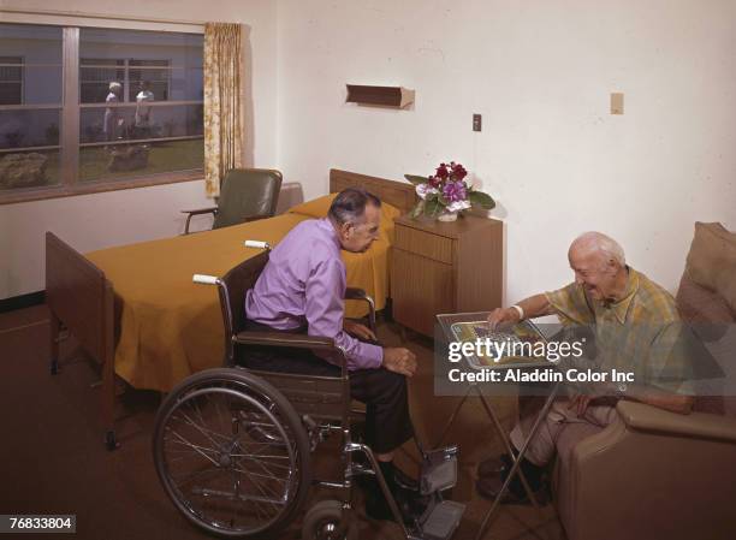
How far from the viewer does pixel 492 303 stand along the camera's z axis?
13.6 feet

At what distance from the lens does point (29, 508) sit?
2580 mm

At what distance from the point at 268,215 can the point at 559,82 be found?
231 centimetres

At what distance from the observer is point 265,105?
5777 millimetres

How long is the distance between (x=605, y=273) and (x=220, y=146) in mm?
3887

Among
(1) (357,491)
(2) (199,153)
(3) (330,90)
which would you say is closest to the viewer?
(1) (357,491)

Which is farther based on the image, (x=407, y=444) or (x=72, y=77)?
(x=72, y=77)

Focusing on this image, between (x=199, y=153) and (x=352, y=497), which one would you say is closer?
(x=352, y=497)

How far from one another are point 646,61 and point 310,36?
286 cm

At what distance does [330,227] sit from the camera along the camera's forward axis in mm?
2396

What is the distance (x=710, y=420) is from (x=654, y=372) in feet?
0.68

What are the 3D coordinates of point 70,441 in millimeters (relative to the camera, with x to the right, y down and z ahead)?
(-1343, 776, 3062)

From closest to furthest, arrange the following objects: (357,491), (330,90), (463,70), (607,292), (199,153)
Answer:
(607,292), (357,491), (463,70), (330,90), (199,153)

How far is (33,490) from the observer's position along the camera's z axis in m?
2.70

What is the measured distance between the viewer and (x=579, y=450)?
2.14m

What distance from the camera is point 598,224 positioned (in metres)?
3.61

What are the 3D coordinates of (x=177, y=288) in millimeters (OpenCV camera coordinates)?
(-957, 91, 3408)

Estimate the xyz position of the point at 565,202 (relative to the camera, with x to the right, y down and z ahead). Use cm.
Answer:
(109, -37, 374)

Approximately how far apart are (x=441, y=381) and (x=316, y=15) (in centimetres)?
308

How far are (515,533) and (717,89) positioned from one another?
83.3 inches

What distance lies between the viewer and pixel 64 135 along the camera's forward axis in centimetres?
488

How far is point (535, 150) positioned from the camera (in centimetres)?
383

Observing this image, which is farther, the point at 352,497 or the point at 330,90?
the point at 330,90
